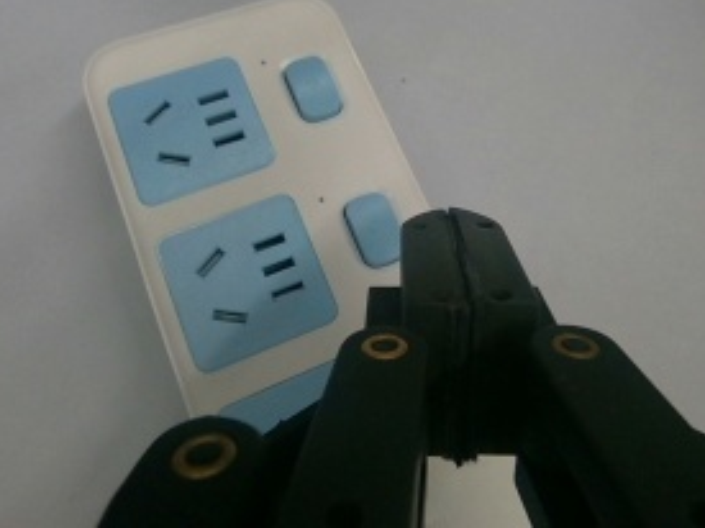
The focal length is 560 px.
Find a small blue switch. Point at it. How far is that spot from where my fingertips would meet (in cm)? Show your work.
Where the fingertips would meet: pixel (442, 257), depth ≈ 11.4 cm
Small blue switch: pixel (308, 80), depth ≈ 15.0 cm
Ahead = object depth − fingertip depth = 15.0 − 11.4 = 3.6 cm
Right of the fingertips ≈ -3.3 cm
Down from the fingertips ≈ -4.5 cm
Total distance = √(ahead² + right² + down²) = √(3.6² + (-3.3)² + (-4.5)²) = 6.6 cm
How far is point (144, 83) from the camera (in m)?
0.145
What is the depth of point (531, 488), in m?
0.072
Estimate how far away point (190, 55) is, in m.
0.149
